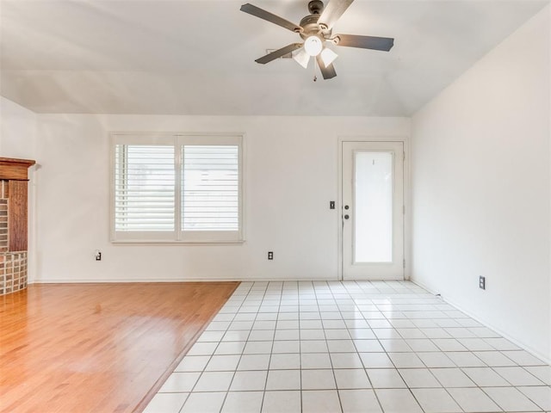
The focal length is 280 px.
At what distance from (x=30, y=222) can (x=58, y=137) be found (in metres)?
1.25

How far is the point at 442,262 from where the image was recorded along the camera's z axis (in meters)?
3.20

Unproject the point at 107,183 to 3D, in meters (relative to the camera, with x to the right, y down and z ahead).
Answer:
(-2.41, -0.33, 3.95)

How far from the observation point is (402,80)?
126 inches

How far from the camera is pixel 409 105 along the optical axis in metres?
3.65

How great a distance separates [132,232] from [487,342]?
4.17 meters

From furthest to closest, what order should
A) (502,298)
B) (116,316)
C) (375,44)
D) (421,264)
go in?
1. (421,264)
2. (116,316)
3. (502,298)
4. (375,44)

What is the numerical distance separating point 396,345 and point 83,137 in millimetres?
4588

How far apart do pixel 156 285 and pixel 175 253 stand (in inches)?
19.3

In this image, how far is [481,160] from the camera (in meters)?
2.54

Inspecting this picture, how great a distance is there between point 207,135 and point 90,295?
2.54 meters

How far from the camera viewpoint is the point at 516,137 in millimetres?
2150

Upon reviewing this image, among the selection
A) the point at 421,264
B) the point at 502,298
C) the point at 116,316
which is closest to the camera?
the point at 502,298

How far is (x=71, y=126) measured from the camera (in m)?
3.93

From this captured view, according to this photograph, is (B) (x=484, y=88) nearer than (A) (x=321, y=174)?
Yes

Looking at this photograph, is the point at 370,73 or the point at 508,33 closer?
the point at 508,33

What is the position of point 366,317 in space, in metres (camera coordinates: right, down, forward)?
(0.87, 1.06, 2.65)

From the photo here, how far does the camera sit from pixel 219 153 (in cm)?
398

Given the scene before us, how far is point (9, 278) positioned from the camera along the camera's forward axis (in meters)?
3.40

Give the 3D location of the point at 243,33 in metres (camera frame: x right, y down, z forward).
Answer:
(-0.28, -1.52, 2.44)

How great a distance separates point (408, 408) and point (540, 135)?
6.63ft

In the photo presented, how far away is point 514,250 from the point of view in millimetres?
2176
